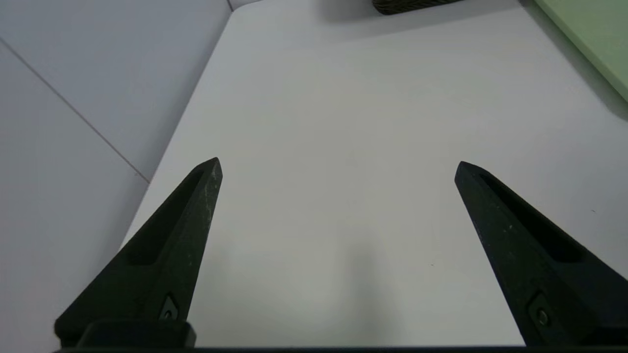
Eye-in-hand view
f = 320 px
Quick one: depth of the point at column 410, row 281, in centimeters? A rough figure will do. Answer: 20
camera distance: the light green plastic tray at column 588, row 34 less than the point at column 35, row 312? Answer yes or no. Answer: no
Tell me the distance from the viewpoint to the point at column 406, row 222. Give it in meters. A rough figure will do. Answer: 0.23
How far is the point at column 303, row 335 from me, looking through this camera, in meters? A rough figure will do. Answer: 0.20
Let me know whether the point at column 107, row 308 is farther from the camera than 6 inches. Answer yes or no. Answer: no
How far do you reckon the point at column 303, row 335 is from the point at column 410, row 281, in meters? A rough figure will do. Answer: 0.08
